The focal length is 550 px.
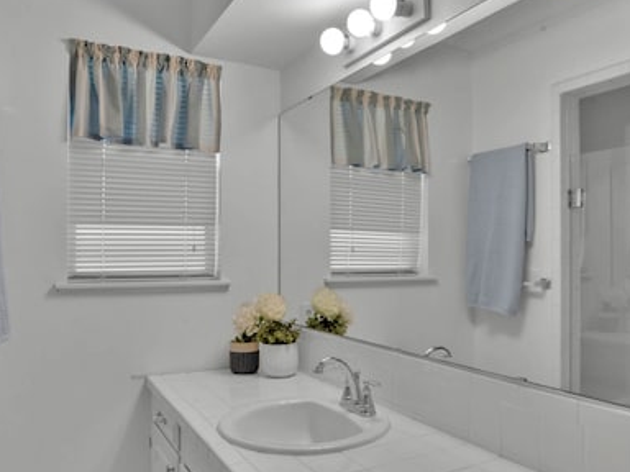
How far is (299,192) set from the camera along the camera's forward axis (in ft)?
8.26

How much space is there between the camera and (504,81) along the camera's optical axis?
1532 millimetres

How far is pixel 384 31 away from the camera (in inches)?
77.2

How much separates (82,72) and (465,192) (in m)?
1.61

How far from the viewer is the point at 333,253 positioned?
232cm

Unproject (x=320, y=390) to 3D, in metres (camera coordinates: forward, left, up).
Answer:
(2.08, -0.02, -0.59)

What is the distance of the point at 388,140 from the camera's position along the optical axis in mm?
2003

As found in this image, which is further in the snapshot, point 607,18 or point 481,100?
point 481,100

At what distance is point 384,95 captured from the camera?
2.02 metres

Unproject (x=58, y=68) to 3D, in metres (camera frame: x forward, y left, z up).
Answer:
(2.27, 1.02, 0.67)

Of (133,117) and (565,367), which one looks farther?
(133,117)

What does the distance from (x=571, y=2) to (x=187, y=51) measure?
1684 mm

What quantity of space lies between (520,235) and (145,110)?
1.65 metres

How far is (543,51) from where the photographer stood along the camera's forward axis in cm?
143

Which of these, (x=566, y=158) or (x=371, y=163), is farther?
(x=371, y=163)

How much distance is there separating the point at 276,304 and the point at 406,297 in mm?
656

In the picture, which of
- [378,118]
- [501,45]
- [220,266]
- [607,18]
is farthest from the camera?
[220,266]

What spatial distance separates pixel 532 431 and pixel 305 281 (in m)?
1.30

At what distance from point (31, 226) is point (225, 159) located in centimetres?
84

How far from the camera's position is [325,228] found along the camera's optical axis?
2.35 m

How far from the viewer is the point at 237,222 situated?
256 cm

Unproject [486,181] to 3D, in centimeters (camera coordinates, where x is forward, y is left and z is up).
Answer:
(157, -49, 16)

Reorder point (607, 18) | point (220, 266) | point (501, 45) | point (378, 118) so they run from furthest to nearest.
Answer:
point (220, 266)
point (378, 118)
point (501, 45)
point (607, 18)
